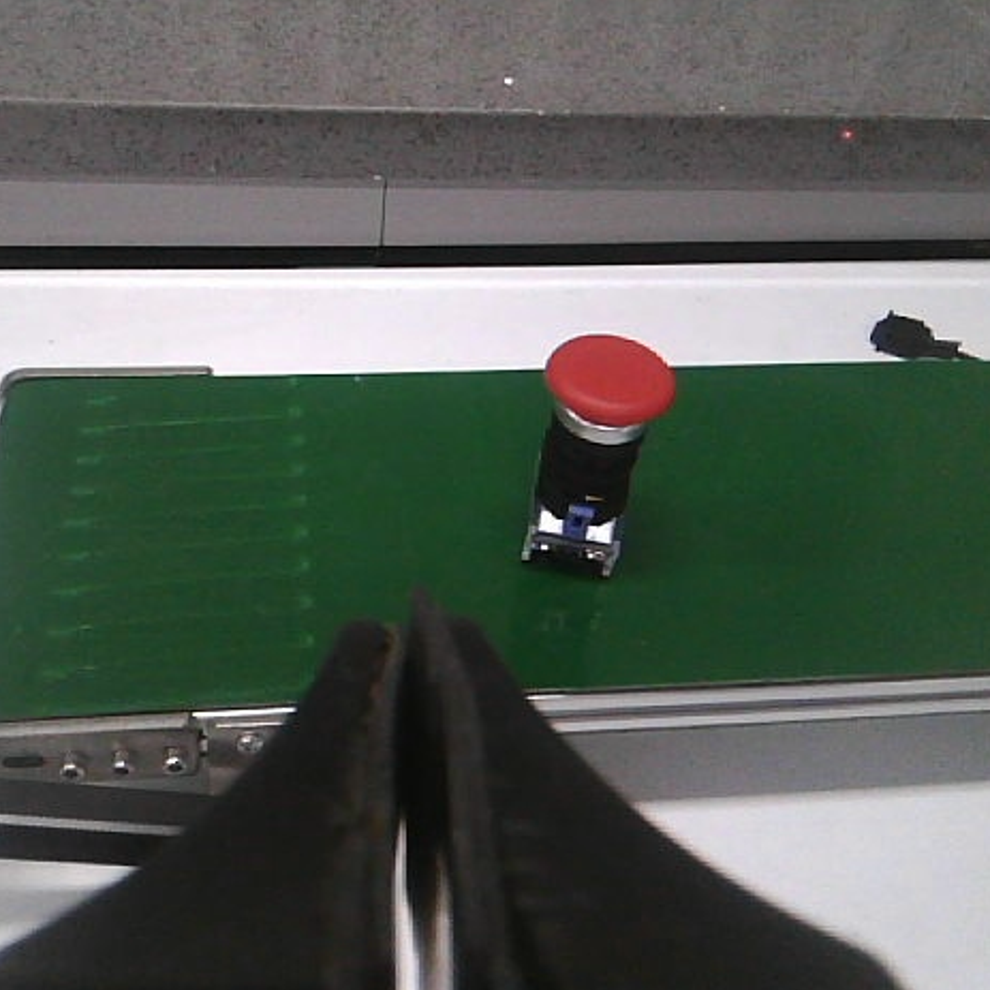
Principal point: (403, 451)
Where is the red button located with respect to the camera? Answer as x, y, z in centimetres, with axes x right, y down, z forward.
(6.0, -2.1, 30.8)
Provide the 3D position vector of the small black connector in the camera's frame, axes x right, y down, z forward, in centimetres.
(25.9, -6.1, 55.6)
